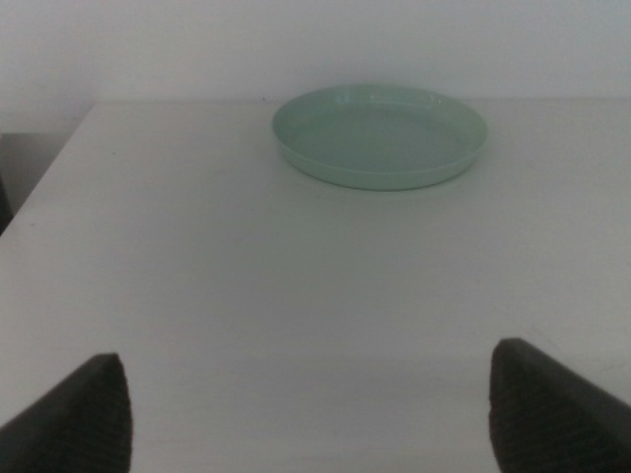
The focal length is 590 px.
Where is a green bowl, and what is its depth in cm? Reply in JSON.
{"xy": [372, 137], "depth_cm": 54.6}
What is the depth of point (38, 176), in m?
0.684
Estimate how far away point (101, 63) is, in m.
0.607
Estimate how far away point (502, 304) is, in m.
0.352
